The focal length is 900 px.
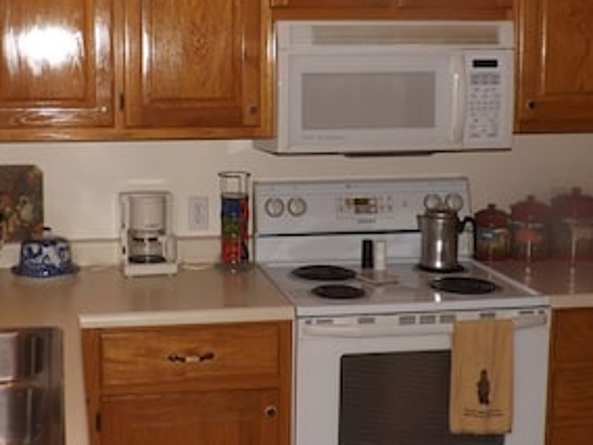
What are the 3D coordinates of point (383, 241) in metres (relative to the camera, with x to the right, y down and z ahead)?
(0.30, 0.06, 3.19)

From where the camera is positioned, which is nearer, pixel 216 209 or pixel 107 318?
pixel 107 318

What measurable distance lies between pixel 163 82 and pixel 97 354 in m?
0.84

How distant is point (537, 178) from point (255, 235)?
1.09m

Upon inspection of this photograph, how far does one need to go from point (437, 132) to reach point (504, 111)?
8.8 inches

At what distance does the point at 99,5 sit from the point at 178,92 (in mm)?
359

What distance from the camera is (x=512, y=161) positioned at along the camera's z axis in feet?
11.0

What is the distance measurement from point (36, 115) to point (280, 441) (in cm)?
121

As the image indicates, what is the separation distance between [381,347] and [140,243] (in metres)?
0.85

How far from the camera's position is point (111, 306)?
2.56m

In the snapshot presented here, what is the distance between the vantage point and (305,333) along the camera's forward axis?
8.48ft

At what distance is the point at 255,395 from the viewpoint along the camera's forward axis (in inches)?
103

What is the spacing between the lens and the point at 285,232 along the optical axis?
3.10 m

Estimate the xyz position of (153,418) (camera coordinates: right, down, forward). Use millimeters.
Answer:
(-410, 559, 2562)

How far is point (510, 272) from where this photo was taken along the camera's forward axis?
3.05 metres

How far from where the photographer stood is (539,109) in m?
2.99

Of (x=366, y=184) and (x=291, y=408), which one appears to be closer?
(x=291, y=408)

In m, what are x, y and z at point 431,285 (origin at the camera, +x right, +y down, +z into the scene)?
(0.41, 0.19, 2.87)

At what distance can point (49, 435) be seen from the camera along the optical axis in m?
1.60

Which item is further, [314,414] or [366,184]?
[366,184]

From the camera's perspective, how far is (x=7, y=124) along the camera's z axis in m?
2.63
